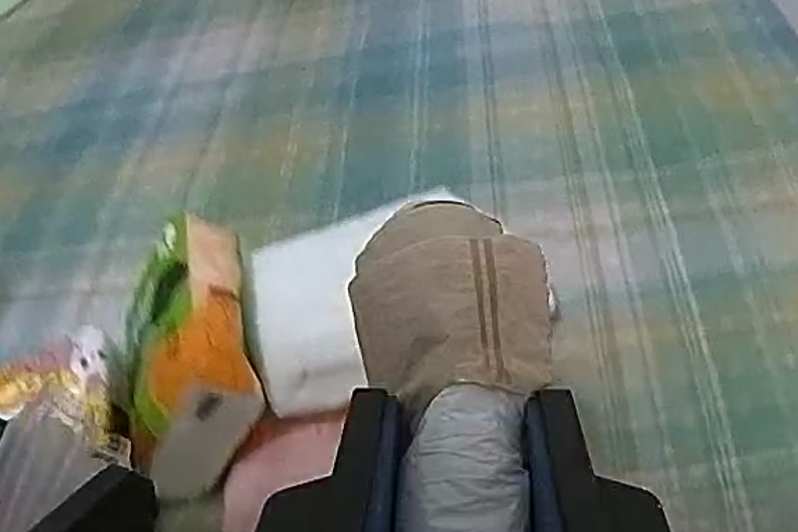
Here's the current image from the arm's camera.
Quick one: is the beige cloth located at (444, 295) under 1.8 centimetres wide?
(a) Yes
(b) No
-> b
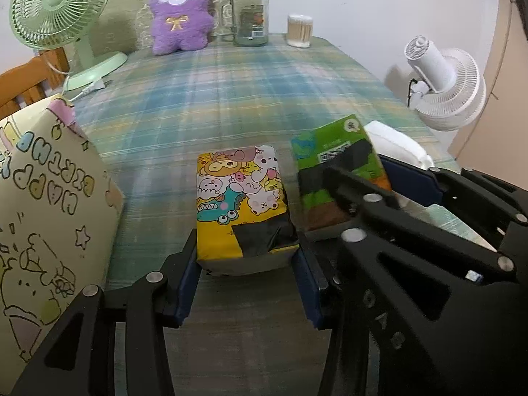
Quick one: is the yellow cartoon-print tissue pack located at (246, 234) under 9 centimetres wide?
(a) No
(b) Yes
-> b
